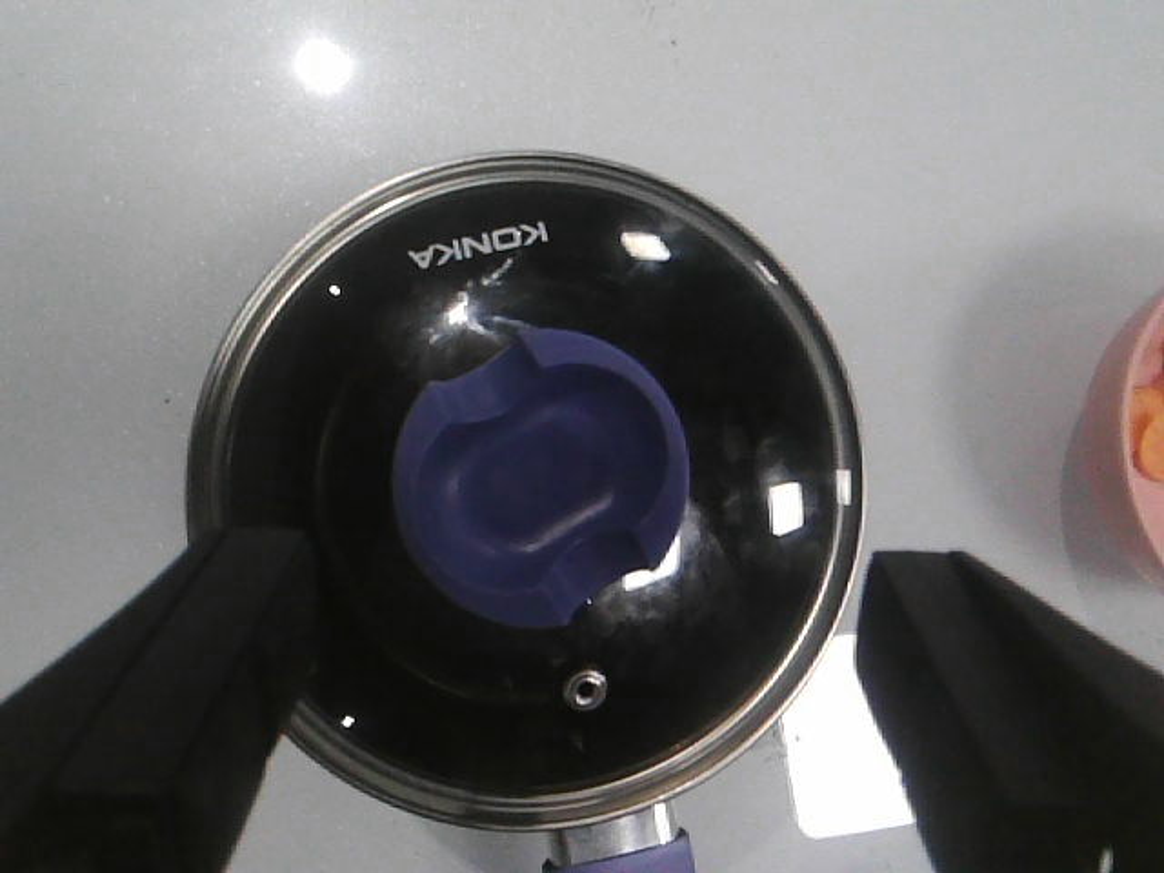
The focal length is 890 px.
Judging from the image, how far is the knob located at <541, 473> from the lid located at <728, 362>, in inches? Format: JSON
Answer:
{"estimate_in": 2.8}
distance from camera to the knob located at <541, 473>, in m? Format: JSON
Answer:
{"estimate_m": 0.187}
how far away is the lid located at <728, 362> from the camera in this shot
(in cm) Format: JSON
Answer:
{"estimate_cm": 23.5}
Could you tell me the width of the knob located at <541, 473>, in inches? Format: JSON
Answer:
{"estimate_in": 2.4}
